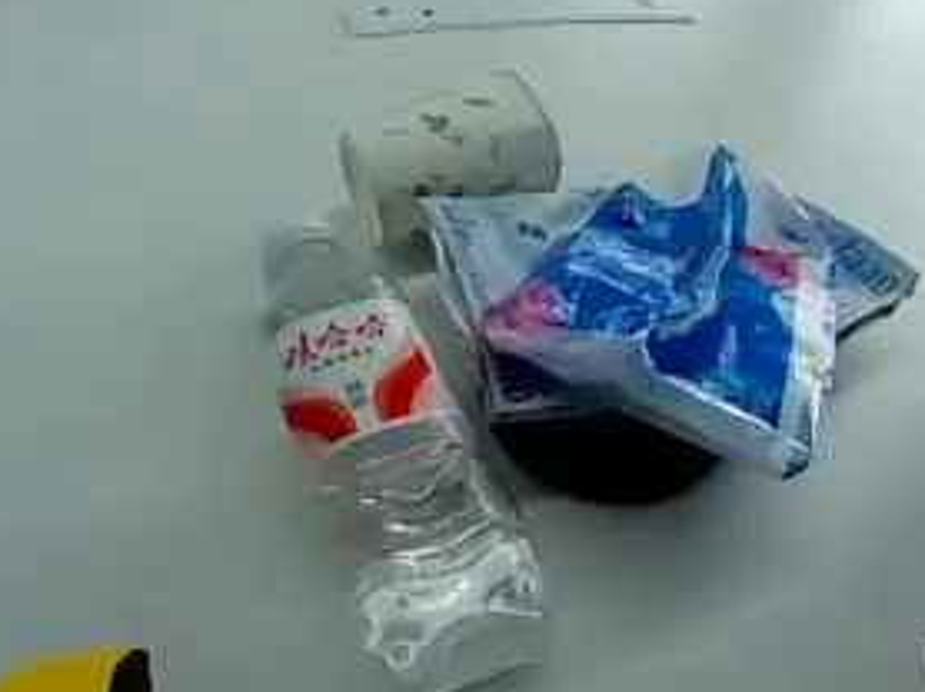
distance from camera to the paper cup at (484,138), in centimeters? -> 28.0 cm
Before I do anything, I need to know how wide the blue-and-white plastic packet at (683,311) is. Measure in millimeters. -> 114 mm
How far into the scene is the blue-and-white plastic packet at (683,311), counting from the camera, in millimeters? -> 201 mm
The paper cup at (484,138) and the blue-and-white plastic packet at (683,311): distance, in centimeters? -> 12.7 cm
